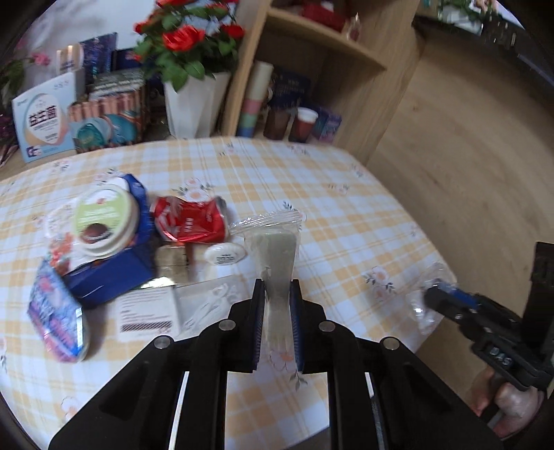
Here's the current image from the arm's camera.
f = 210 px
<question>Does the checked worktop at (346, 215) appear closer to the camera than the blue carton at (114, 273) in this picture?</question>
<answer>no</answer>
